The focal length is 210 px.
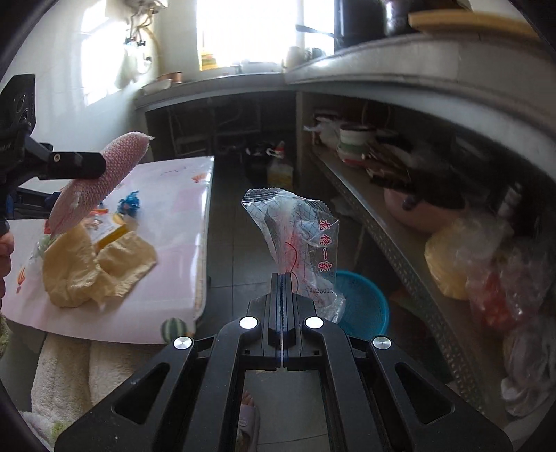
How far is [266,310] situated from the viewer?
0.09 m

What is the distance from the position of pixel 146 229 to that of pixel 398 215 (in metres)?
0.57

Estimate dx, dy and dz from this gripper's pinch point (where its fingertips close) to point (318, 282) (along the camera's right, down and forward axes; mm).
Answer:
(20, -3, 1)

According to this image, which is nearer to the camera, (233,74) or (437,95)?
(437,95)

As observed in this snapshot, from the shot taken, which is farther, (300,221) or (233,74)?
(233,74)

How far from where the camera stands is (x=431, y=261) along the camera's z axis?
375 millimetres

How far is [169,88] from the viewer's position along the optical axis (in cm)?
92.3

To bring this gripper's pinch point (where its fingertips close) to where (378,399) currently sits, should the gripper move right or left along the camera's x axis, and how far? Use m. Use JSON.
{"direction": "right", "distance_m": 0.029}

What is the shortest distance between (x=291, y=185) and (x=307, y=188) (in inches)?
3.84

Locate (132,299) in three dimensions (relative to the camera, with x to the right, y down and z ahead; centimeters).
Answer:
(-19.1, 8.9, 20.7)

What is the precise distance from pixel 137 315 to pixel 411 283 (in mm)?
486

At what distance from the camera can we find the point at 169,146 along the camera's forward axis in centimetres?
146.3

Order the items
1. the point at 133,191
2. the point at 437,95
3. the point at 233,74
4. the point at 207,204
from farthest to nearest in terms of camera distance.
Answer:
the point at 233,74, the point at 133,191, the point at 207,204, the point at 437,95

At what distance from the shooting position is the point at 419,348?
1.706 ft

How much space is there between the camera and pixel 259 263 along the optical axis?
2.974 ft

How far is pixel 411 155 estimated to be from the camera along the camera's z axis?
62.8 cm

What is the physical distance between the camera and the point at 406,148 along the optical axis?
34.80 inches

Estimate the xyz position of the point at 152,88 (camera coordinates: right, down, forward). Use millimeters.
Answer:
(-832, -883, 933)

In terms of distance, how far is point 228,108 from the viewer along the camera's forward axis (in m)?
1.32

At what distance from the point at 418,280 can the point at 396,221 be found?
197mm

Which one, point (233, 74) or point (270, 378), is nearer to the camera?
point (270, 378)

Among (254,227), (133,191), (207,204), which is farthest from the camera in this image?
(254,227)

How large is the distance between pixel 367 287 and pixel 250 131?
1.34 metres

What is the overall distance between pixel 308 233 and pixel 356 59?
0.40m

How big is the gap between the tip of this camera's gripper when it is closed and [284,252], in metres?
0.02

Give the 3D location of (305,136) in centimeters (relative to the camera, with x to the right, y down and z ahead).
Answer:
(11.1, -47.9, 102.8)

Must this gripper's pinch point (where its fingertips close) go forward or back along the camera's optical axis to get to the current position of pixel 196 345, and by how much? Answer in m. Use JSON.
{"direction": "back", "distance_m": 0.062}
